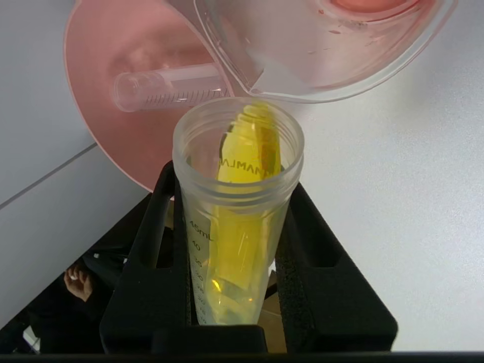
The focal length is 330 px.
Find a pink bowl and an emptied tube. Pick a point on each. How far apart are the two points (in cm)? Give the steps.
Pink bowl: pixel (102, 100), depth ~ 26.7 cm
Emptied tube: pixel (167, 89), depth ~ 24.8 cm
Gap in the image plane ~ 5.6 cm
Depth gap = 26.7 - 24.8 = 1.9 cm
Straight-line distance = sqrt(gap in the image plane**2 + depth gap**2) = sqrt(5.6**2 + 1.9**2) = 5.9 cm
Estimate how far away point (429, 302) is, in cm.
27.1
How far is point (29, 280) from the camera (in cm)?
56.2
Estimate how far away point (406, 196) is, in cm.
22.9
